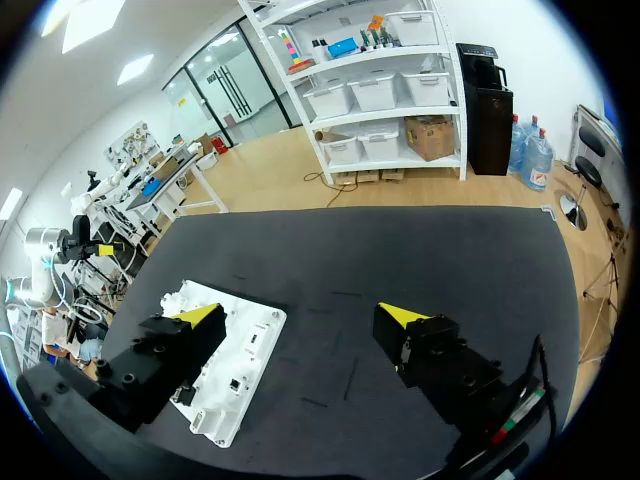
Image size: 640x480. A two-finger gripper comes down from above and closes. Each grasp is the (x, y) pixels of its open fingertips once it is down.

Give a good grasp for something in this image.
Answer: [[240, 402], [243, 372]]

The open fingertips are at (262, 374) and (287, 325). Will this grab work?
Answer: No

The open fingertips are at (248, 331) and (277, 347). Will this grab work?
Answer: Yes

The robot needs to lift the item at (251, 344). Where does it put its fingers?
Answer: [[243, 331], [280, 354]]

